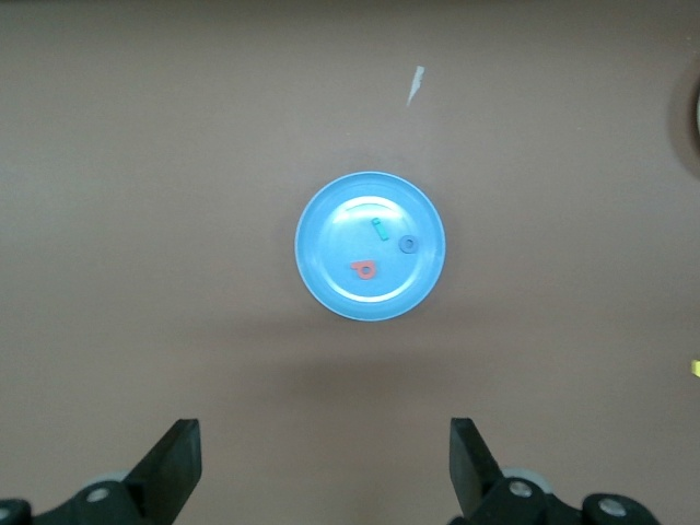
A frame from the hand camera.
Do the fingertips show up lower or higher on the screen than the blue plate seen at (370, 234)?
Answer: lower
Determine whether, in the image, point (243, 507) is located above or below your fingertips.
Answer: below
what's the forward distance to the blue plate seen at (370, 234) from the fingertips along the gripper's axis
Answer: 421 mm
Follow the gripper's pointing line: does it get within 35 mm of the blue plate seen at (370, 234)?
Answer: nope
